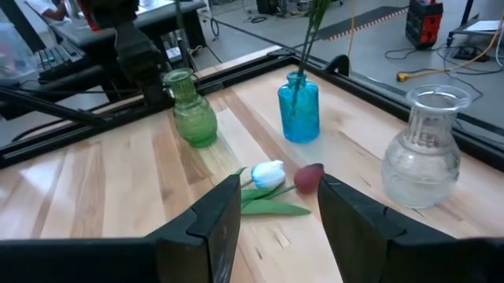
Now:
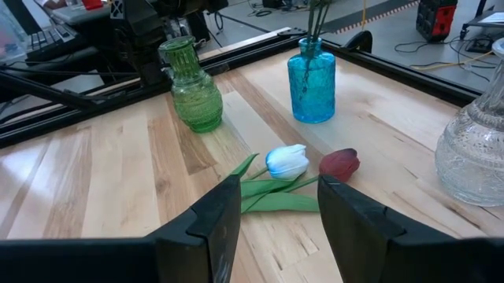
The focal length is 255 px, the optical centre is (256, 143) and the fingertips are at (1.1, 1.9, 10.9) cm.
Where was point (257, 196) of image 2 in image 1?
[244, 202]
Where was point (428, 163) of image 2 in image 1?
[379, 174]
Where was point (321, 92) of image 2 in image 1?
[307, 116]
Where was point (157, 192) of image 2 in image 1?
[162, 200]
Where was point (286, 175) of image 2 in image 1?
[267, 185]
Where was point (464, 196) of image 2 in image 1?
[402, 200]
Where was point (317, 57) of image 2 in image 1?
[303, 88]
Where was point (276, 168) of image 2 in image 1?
[260, 179]
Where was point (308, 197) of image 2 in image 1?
[285, 203]
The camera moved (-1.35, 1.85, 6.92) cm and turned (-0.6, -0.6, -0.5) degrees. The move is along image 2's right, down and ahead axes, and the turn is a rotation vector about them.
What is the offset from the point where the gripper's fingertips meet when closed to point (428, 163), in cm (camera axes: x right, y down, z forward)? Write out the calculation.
In image 1: (379, 174)
Lens distortion: small
Corrected for the turn = (379, 174) rotated by (0.6, 0.6, 0.5) degrees = (382, 173)
Disparity in x = 382 - 428 = -46 px
Pixels from centre = 382 - 256 = 126 px
Depth = (focal length * move right - pixels from centre * move ahead) / disparity = (255 * (-1.35) - 126 * 6.92) / (-46) = (-344.25 - 871.92) / (-46) = -1216.17 / (-46) = 26.4 cm
Right of the camera ~ 18.0 cm
Down from the camera ~ 2.2 cm
From the fingertips = (right, down, depth) - fingertips = (18.0, 2.2, 26.4) - (1.1, 1.9, 10.9) = (16.9, 0.3, 15.5) cm
If I closed now, would that point be between the fingertips? no
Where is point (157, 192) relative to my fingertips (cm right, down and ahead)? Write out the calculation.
In image 1: (162, 200)
Lens distortion: small
Corrected for the turn = (162, 200) rotated by (0.6, 0.6, 0.5) degrees = (165, 196)
Disparity in x = 165 - 157 = 8 px, too small to triangulate
Depth by eye ~ 31.3 cm
Right of the camera = (x - centre x) * depth / focal length = (157 - 256) * 31.3 / 255 = -12.2 cm
Down from the camera = (y - centre y) * depth / focal length = (192 - 143) * 31.3 / 255 = 6.0 cm
From the fingertips = (right, down, depth) - fingertips = (-12.2, 6.0, 31.3) - (1.1, 1.9, 10.9) = (-13.3, 4.1, 20.4) cm
If I closed now, would that point be between the fingertips? no
